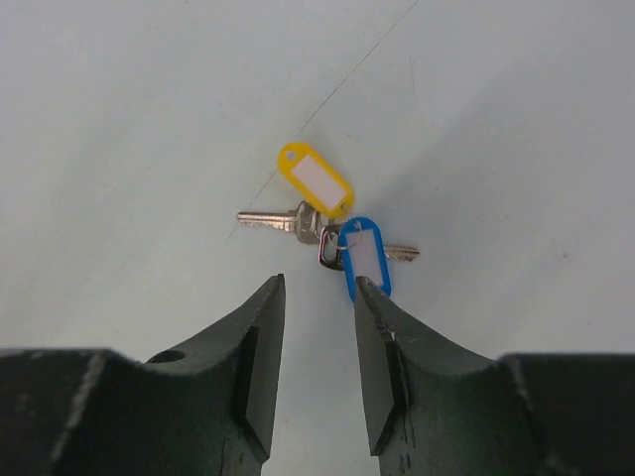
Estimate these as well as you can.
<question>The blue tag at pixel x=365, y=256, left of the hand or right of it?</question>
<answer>Right.</answer>
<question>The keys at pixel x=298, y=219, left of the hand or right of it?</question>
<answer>Left.</answer>
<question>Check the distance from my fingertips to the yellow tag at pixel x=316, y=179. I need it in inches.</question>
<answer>3.2 in.</answer>
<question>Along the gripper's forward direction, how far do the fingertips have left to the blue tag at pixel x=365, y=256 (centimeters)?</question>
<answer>4.2 cm.</answer>
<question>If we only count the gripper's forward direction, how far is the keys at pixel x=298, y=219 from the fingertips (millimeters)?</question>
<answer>65 mm.</answer>
